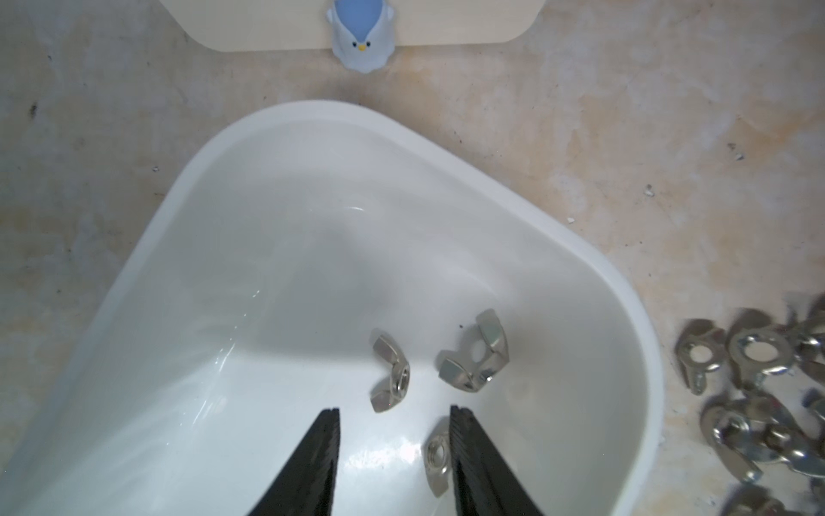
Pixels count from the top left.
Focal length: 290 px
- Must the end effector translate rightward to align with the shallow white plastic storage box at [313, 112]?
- no
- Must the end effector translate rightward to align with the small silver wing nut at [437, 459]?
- yes
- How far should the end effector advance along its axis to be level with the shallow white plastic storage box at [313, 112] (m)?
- Measured along the approach axis, the fingertips are short of the shallow white plastic storage box at [313, 112] by 0.034m.
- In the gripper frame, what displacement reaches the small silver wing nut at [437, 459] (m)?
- The fingertips will meet the small silver wing nut at [437, 459] after a gripper-frame move of 0.017m right, 0.060m down and 0.023m forward.
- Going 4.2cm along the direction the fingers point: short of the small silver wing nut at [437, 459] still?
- no
